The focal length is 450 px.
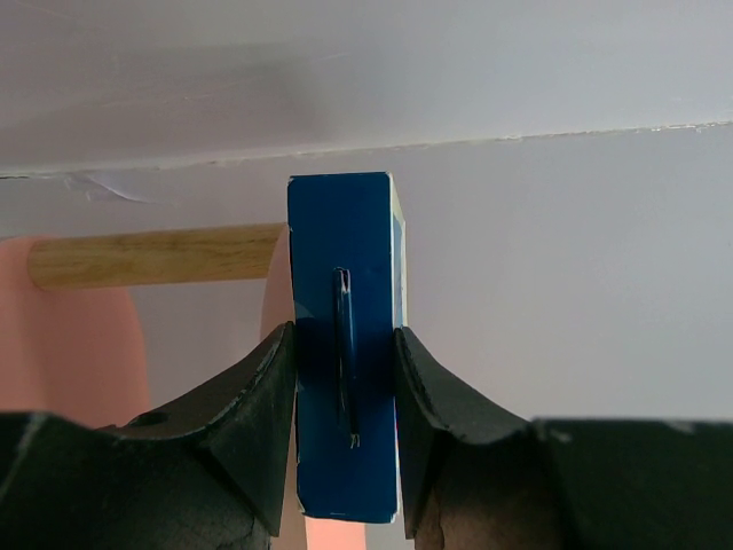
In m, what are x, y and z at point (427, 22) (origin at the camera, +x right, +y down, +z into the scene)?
(0.020, -0.083, 0.144)

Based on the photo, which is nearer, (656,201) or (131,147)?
(131,147)

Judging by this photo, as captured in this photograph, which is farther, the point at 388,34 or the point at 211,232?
the point at 211,232

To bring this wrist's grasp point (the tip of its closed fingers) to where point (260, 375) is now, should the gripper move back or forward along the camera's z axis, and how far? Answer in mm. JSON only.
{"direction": "back", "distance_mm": 51}

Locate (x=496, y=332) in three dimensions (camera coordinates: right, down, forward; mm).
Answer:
(112, 44, 381)

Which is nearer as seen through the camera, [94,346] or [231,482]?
[231,482]

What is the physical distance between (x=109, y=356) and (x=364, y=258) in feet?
0.82

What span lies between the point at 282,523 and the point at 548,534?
15.4 centimetres

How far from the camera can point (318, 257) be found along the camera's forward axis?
14.5 cm

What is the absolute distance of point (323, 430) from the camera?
0.486 feet

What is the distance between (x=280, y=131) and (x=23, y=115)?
0.13 m

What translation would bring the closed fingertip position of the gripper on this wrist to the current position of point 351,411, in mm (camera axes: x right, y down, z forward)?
(1, 25, -5)

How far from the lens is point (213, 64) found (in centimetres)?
16.1

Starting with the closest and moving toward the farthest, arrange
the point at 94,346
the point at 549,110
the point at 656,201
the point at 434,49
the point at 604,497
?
the point at 604,497, the point at 434,49, the point at 549,110, the point at 94,346, the point at 656,201

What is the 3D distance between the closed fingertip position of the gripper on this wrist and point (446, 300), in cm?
24.4

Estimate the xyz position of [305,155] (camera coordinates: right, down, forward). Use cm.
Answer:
(-4.9, -10.5, 37.7)

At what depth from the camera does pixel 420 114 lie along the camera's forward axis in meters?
0.26

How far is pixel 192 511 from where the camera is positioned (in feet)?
0.20

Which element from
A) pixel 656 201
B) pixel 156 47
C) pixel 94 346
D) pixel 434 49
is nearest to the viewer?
pixel 156 47

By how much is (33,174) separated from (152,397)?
0.23 meters

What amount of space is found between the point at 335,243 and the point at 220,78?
89mm

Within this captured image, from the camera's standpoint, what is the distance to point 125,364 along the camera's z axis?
0.33 m

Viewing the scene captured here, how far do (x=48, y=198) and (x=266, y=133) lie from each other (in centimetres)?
25.1

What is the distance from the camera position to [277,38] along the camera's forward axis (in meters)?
0.15

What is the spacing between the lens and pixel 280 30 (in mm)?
140

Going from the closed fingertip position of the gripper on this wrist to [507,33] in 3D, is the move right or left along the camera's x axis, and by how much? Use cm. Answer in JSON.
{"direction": "right", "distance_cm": 5.5}

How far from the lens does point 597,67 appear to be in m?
0.20
